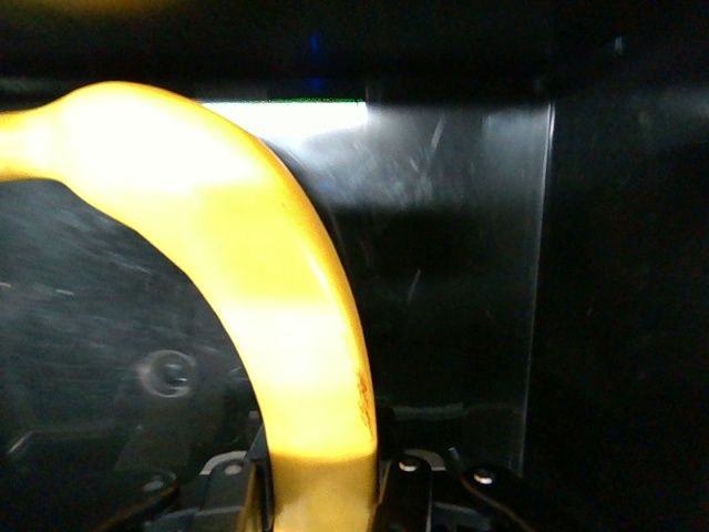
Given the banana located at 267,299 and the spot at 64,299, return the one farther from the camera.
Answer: The spot at 64,299
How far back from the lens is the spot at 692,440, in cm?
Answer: Roughly 11.0 centimetres
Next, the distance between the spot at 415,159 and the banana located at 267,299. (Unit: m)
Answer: Roughly 0.087 metres
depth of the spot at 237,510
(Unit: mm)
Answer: Roughly 92 millimetres
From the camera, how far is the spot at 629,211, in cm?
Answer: Roughly 12.6 centimetres
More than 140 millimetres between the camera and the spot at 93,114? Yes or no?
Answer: No
